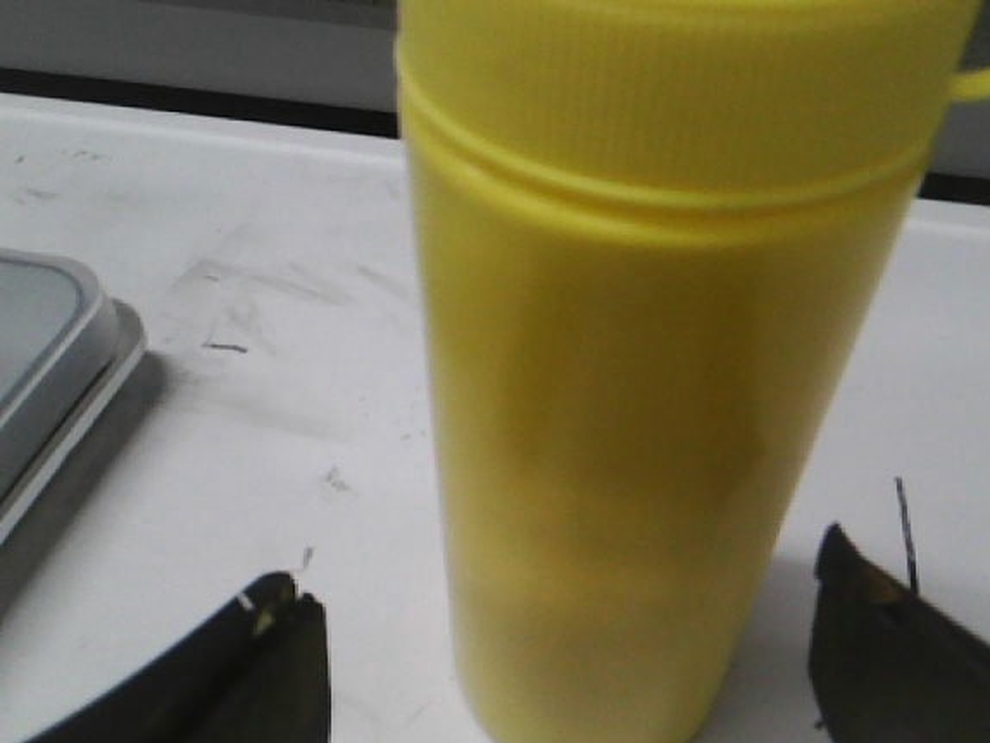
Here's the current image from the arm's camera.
**Question:** In gripper coordinates, how is the cup at (664, 188) offset from the fingertips? (Unit: mm)
**Answer:** Move the gripper 9 millimeters right, 60 millimeters up and 13 millimeters back.

**Question:** what correction lines the end effector up with the scale at (71, 340)? horizontal and vertical
(Unit: mm)
**Answer:** 126 millimeters left and 6 millimeters up.

**Question:** Tell me the along-axis distance from the gripper's tips to the scale at (71, 340). (Unit: mm)
**Answer:** 112 millimeters or so.

